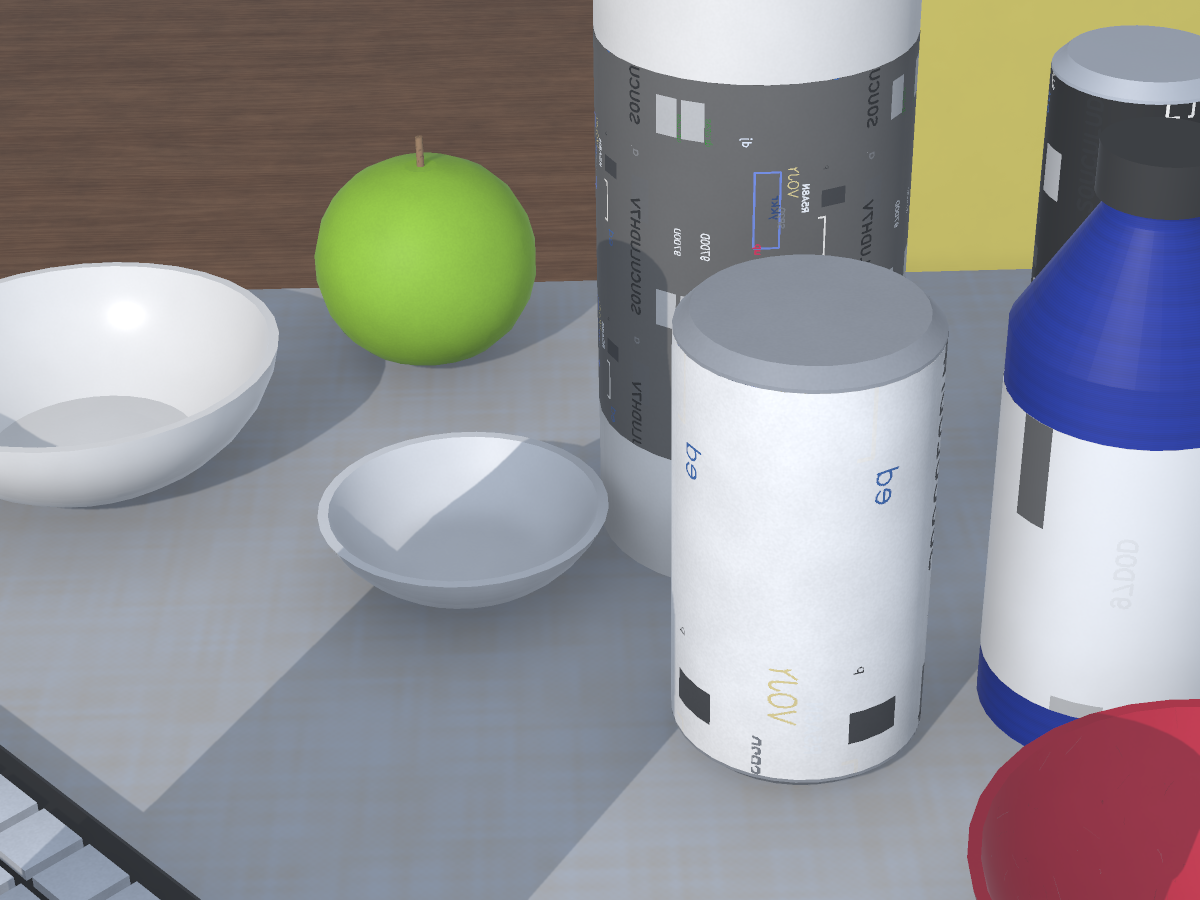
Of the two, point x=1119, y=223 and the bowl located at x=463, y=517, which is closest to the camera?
Point x=1119, y=223.
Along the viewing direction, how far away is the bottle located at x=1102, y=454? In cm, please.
Roughly 53.8 centimetres.
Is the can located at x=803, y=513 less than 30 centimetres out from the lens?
Nope.
